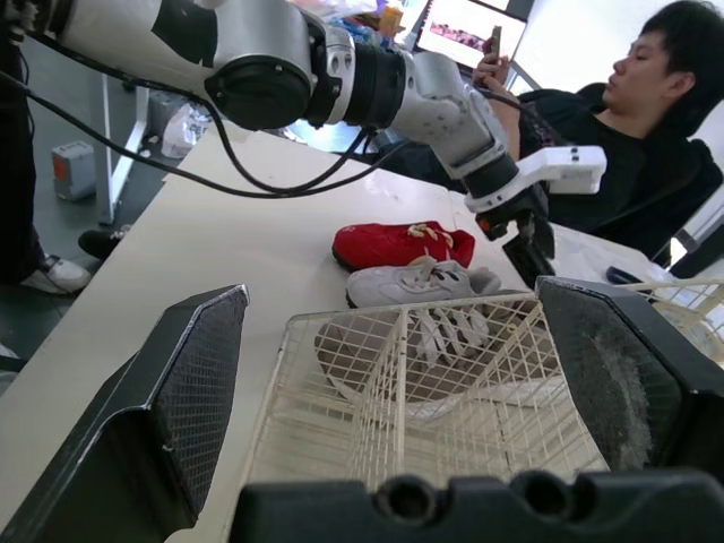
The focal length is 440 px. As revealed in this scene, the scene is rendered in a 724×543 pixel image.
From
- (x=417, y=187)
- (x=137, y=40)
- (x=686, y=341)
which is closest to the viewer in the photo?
(x=686, y=341)

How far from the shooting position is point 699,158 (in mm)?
885

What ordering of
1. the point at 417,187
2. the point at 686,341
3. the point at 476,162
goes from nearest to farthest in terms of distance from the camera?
the point at 686,341 < the point at 476,162 < the point at 417,187

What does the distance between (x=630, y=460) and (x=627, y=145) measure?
1011mm

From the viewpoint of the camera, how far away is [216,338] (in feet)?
0.275

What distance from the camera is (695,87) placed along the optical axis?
2.739 feet

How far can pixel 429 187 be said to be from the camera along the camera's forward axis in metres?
0.700

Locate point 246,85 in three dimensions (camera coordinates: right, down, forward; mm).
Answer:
(-73, -116, 272)

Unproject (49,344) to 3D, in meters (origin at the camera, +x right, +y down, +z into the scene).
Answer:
(-0.235, 0.054, 0.326)

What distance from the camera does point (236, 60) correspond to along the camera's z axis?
26.4 cm

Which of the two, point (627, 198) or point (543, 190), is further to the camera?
point (627, 198)

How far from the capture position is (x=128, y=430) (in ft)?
0.195

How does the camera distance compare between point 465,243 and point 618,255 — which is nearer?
point 465,243

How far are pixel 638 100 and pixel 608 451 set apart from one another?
1014mm

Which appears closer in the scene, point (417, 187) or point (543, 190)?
point (543, 190)

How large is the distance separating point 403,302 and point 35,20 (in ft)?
1.089

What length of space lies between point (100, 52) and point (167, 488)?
28.7 centimetres

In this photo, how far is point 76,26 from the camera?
249 mm

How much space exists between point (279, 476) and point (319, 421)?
0.173 feet

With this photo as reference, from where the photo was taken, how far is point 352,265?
1.597ft

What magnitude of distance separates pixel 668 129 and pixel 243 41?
94.2 cm

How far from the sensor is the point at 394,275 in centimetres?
45.5

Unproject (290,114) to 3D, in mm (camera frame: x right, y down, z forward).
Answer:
(-49, -106, 297)
